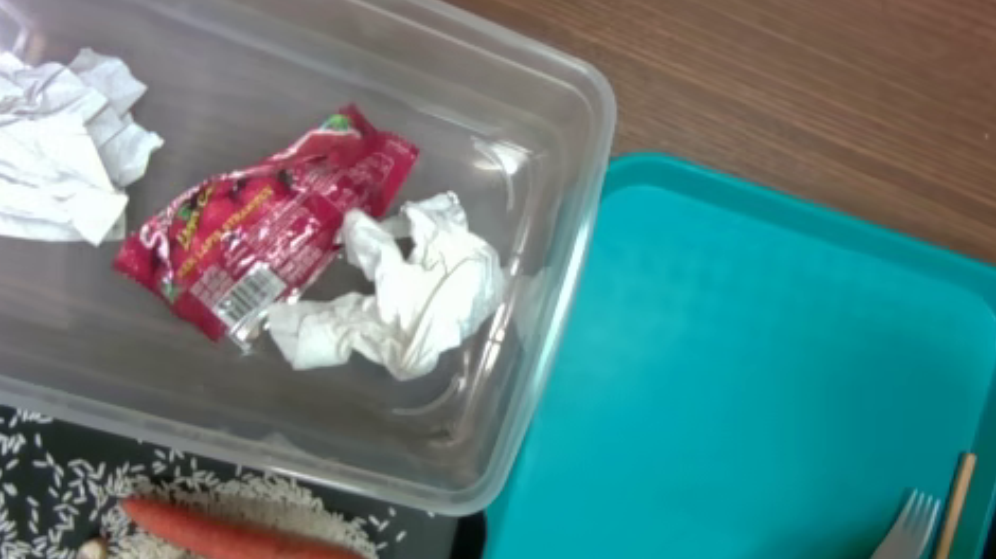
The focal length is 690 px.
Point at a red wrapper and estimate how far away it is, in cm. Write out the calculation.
Location: (234, 246)
Edges: (172, 305), (365, 121)
Apparent size = √((365 - 172)² + (305 - 121)²) = 267 px
Physical size ≈ 12.2 cm
Distance from the camera = focal length · physical size / apparent size = 690 · 12.2 / 267 = 31.5 cm
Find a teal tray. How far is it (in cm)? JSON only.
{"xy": [799, 352], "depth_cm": 40.1}
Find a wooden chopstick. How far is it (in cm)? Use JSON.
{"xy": [969, 456], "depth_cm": 42.0}
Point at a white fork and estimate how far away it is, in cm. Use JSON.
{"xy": [897, 551], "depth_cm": 41.6}
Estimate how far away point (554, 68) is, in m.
0.267
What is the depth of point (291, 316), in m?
0.332
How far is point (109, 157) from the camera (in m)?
0.302
